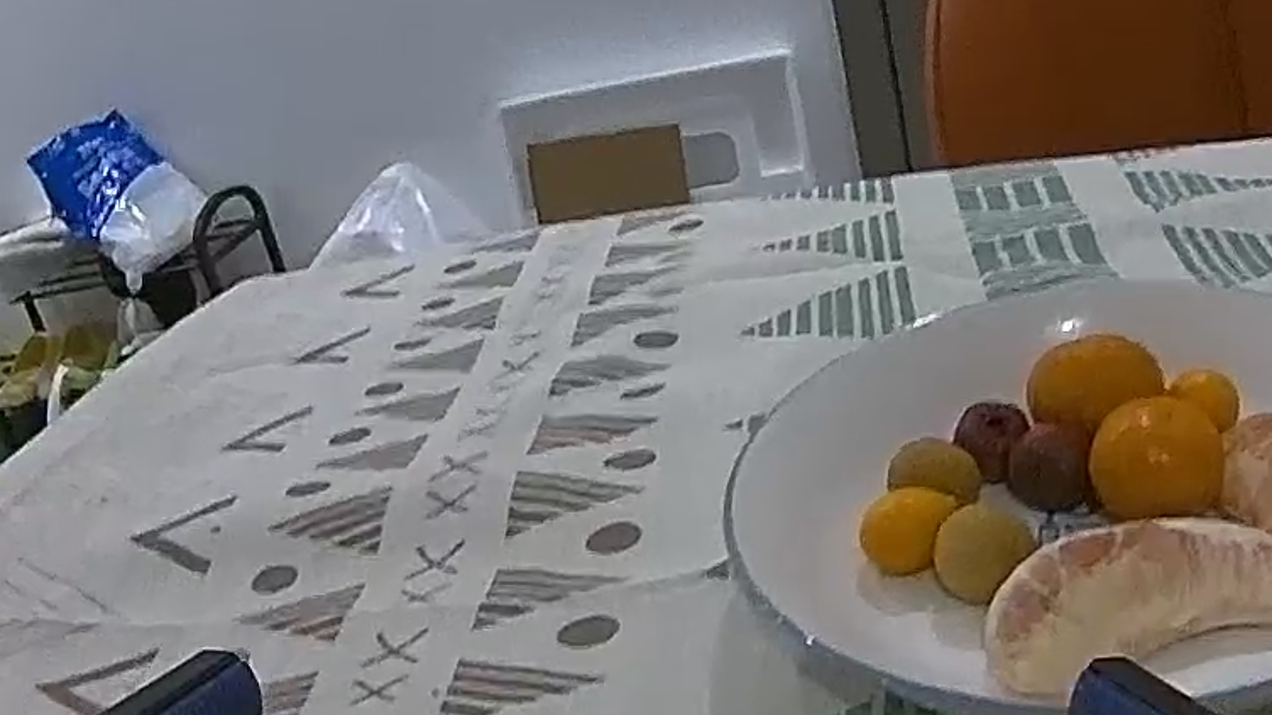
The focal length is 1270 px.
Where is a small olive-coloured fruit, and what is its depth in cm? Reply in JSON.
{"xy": [983, 546], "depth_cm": 32.1}
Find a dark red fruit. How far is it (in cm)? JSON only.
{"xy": [993, 425], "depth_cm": 37.3}
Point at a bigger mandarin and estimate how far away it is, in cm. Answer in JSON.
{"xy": [1152, 455], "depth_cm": 32.7}
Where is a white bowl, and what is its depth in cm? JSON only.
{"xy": [814, 462], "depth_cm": 37.4}
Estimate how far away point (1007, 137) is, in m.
0.790
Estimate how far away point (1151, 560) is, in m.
0.300
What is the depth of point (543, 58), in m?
1.902
